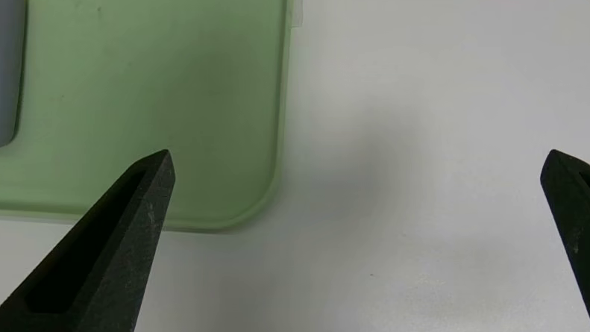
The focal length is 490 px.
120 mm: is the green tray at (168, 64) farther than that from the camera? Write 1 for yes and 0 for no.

1

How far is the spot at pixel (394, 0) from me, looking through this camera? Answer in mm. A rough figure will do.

260 mm.

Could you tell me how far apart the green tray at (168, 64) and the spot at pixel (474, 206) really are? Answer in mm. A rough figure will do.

177 mm.

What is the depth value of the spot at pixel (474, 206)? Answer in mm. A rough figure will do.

241 mm.

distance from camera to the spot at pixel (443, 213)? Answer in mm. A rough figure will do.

242 mm.

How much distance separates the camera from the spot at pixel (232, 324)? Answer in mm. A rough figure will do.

246 mm.

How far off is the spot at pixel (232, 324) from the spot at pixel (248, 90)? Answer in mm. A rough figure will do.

122 mm.

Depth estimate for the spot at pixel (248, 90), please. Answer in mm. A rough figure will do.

260 mm.

